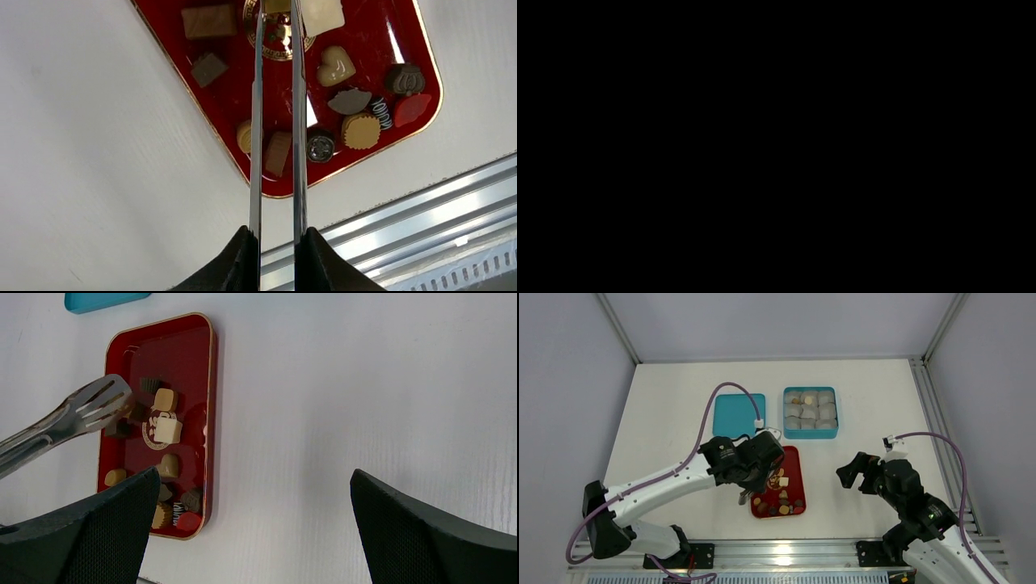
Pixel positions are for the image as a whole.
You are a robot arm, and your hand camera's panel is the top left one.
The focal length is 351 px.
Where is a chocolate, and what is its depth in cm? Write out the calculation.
Pixel: (337, 65)
Opposite edges: (316, 74), (349, 57)
Apparent size = √((349 - 316)² + (74 - 57)²) = 37 px
True size ≈ 2.6 cm
Depth = focal length × true size / apparent size = 351 × 2.6 / 37 = 24.7 cm
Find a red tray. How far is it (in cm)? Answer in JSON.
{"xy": [366, 14], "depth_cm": 25.1}
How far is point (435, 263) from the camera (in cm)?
35.3
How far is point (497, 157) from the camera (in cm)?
30.8
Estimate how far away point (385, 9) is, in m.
0.250
